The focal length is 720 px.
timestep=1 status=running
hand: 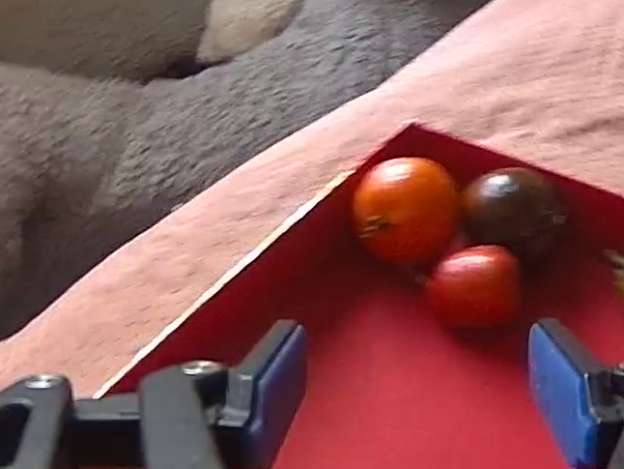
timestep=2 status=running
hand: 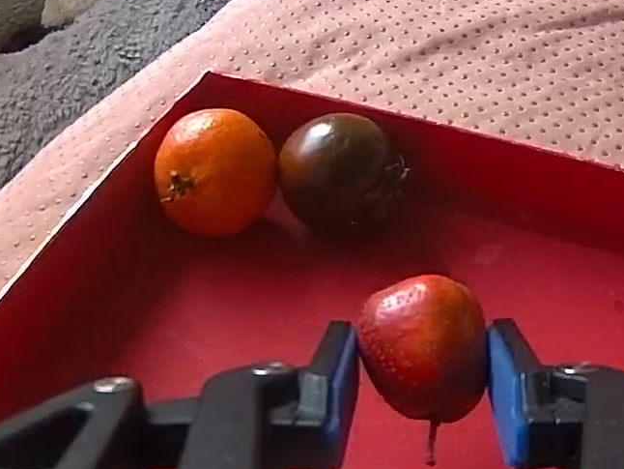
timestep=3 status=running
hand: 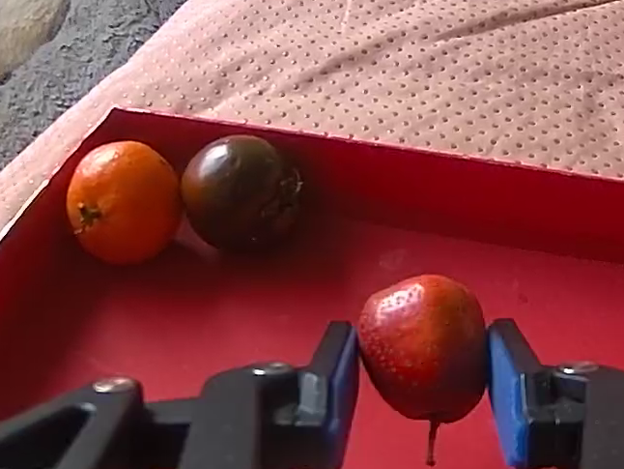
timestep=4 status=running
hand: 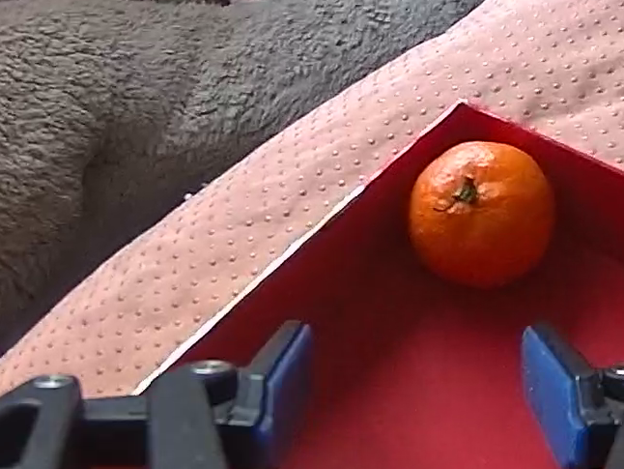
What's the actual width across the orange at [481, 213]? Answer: 4.1 cm
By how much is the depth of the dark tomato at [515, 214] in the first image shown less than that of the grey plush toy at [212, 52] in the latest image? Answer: 40.6 cm
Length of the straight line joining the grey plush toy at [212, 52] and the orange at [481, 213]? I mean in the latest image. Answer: 54.2 cm
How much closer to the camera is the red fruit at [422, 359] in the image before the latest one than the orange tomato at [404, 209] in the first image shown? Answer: 12.5 cm
